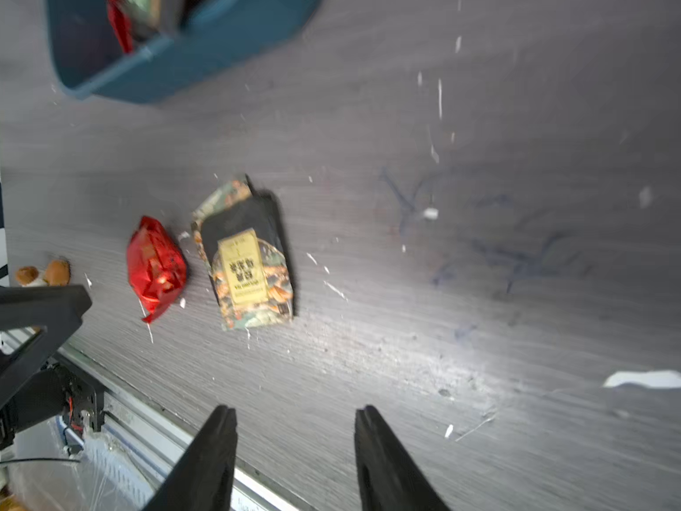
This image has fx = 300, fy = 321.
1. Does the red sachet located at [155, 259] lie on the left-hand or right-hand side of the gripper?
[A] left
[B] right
A
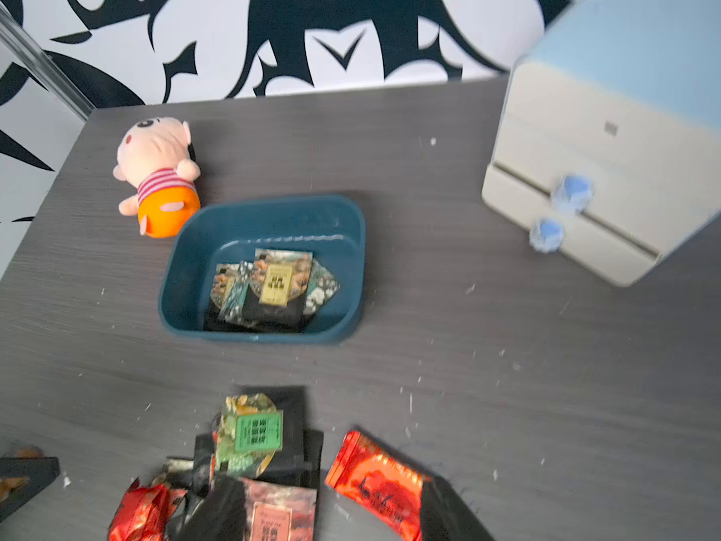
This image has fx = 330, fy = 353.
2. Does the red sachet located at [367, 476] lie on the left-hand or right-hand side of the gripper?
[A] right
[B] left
A
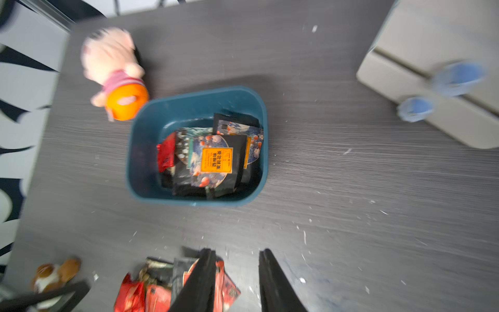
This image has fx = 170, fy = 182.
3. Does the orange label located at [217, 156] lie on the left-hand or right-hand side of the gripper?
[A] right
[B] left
B
